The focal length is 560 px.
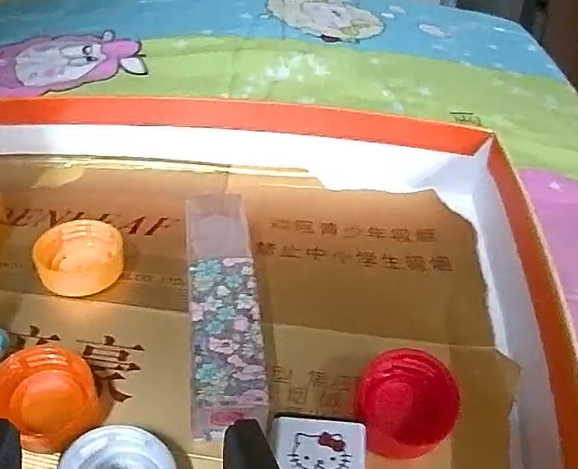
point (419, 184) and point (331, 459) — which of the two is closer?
point (331, 459)

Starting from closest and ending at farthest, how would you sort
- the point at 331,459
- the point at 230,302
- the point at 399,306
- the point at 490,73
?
the point at 331,459
the point at 230,302
the point at 399,306
the point at 490,73

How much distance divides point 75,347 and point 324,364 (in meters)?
0.076

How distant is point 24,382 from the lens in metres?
0.142

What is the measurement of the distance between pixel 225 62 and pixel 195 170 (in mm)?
113

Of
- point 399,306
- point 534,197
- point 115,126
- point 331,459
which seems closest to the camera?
point 331,459

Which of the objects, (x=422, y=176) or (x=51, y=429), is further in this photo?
(x=422, y=176)

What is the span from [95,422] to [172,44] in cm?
26.9

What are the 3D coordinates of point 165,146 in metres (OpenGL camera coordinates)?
(-0.051, 0.038, -0.232)

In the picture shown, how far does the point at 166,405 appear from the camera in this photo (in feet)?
0.486

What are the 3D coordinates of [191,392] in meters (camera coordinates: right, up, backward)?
(-0.025, -0.042, -0.141)

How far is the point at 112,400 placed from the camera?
0.482 feet

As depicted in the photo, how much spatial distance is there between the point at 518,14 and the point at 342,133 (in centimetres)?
117.3

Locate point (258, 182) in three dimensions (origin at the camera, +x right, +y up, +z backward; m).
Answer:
(-0.012, 0.021, -0.231)

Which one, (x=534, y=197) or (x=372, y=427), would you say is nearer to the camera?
(x=372, y=427)

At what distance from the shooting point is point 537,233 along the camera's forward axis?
0.576 ft

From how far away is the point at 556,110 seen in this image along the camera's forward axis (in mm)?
331

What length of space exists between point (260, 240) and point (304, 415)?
8.0cm

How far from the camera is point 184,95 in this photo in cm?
29.1

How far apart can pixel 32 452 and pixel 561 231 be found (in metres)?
0.230

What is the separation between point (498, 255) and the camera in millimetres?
199

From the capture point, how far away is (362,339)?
0.173 m

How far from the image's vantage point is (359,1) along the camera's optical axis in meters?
0.437
